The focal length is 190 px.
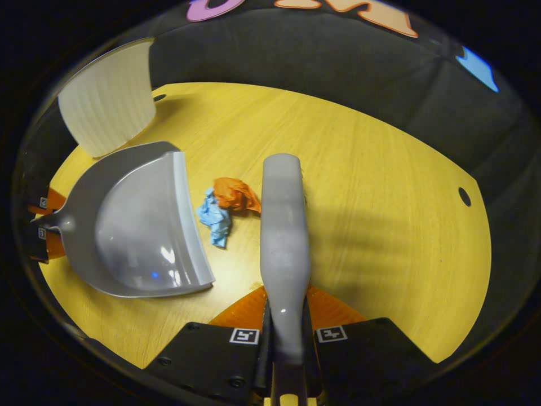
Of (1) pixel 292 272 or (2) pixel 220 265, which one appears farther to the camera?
(2) pixel 220 265

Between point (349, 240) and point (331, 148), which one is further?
point (331, 148)

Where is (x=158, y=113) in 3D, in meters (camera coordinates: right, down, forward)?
(-0.256, -0.227, 0.299)

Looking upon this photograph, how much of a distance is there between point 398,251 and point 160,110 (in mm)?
532

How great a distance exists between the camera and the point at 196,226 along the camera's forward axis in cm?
18.2

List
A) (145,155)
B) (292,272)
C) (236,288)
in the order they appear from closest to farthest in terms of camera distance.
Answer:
(292,272) < (236,288) < (145,155)

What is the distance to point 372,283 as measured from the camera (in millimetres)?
150

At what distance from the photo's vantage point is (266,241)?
0.366ft

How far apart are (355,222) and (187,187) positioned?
0.669 ft

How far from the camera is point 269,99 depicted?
0.32 metres

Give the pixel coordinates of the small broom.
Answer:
(284, 226)

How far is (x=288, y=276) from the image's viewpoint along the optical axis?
96 mm

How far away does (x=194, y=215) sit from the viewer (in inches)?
7.38

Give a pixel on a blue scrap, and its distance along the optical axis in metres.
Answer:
(214, 217), 0.166 metres

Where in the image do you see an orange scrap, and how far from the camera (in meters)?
(234,194), 0.165 meters

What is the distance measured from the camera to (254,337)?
0.191 feet

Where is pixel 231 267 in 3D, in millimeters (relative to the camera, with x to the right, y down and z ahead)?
(-39, 70, 162)

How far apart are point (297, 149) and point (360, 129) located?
0.510 ft

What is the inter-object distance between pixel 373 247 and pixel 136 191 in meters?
0.32

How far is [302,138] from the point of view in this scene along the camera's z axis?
0.839 feet
